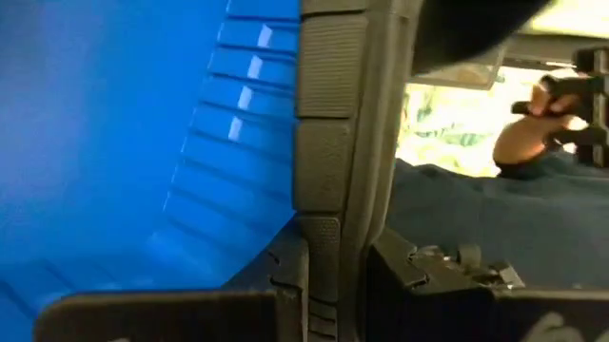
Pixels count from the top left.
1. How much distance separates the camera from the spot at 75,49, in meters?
approximately 0.222 meters
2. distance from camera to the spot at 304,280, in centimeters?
approximately 6.2 centimeters
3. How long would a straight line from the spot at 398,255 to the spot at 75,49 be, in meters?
approximately 0.265 meters
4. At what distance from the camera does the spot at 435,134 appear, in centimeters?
approximately 211.1 centimeters
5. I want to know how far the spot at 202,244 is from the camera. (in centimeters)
approximately 30.6 centimeters
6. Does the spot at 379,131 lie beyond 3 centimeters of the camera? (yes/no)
yes
